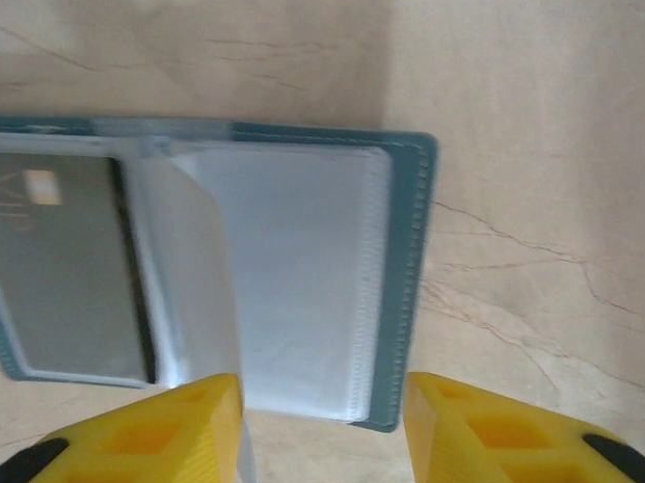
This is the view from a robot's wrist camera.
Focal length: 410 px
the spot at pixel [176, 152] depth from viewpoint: 120 mm
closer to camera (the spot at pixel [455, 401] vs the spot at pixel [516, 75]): the spot at pixel [455, 401]
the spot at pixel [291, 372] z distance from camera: 155 mm
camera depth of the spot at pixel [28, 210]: 124 mm
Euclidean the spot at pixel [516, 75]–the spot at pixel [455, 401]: 88 mm
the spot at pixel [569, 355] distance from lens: 149 mm
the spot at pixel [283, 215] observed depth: 131 mm
